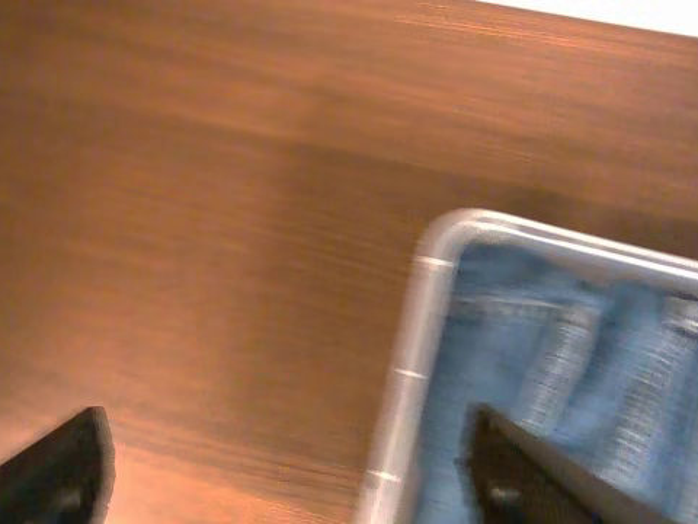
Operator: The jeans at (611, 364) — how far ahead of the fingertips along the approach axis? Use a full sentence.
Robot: Along where the gripper points, the separation between its tips and the jeans at (611, 364) is 0.113 m.
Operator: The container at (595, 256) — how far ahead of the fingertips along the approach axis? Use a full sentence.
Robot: Along where the gripper points, the separation between its tips and the container at (595, 256) is 0.137 m.
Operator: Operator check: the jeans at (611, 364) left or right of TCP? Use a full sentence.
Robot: The side of the gripper that the jeans at (611, 364) is on is the right.
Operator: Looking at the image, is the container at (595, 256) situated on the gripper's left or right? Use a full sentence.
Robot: To line up with the container at (595, 256), the gripper must shift right.
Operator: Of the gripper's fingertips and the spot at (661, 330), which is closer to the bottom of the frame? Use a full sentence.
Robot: The gripper's fingertips are nearer the bottom of the frame than the spot at (661, 330).
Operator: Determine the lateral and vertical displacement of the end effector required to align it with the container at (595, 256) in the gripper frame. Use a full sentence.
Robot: It's 0.149 m right and 0.026 m down in the gripper's frame.
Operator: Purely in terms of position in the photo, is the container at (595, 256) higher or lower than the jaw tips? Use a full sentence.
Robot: The container at (595, 256) is higher in the photo.
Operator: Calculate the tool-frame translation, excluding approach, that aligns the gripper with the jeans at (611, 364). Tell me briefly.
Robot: The gripper should go 0.157 m right and 0.073 m down.
